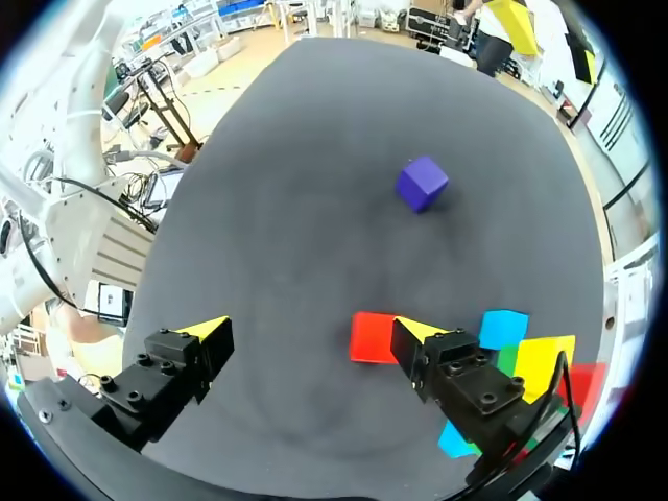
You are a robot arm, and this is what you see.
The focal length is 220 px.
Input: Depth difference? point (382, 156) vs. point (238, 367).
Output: Looks like 5.4 centimetres.
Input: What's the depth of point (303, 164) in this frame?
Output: 19.5 centimetres or so.
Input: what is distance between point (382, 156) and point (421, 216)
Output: Estimated: 7.0 centimetres.
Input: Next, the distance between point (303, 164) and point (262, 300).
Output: It comes to 12.4 centimetres.
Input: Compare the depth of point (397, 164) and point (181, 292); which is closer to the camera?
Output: Point (181, 292), I think.
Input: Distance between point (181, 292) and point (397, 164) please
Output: approx 22.7 centimetres
